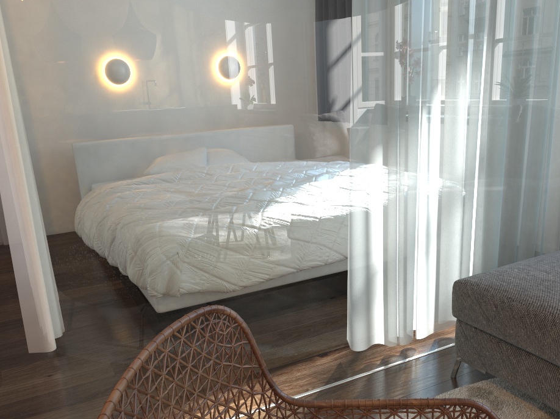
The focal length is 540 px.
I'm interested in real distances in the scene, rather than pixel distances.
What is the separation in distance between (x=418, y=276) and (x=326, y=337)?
0.45 m

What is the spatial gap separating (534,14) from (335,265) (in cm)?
124

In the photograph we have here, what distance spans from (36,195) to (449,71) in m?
1.43

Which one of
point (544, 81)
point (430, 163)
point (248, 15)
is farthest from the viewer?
point (544, 81)

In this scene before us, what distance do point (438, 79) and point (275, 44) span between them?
2.15ft

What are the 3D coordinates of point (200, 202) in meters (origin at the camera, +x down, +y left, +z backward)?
(-0.02, 0.24, -1.64)

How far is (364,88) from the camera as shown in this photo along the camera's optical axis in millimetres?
1830

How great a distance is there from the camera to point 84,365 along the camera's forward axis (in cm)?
157

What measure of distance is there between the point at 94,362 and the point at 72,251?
347 mm

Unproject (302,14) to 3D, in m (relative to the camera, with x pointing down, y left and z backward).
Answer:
(-0.59, -0.07, -1.69)

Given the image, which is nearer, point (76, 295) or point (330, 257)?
point (76, 295)

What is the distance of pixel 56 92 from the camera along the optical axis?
142 centimetres

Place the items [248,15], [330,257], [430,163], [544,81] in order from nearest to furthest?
[248,15] < [330,257] < [430,163] < [544,81]

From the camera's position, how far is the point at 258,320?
5.92ft

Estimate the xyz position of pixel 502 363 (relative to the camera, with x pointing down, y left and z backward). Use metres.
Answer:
(0.51, -0.74, -1.75)

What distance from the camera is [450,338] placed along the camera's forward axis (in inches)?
87.9

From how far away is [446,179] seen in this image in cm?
206

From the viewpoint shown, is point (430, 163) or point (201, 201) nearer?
point (201, 201)

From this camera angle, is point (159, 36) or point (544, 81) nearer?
point (159, 36)

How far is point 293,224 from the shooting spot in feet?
5.90

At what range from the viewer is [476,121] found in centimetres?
208

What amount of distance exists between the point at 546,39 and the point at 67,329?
2043 mm

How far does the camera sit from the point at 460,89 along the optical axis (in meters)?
2.01
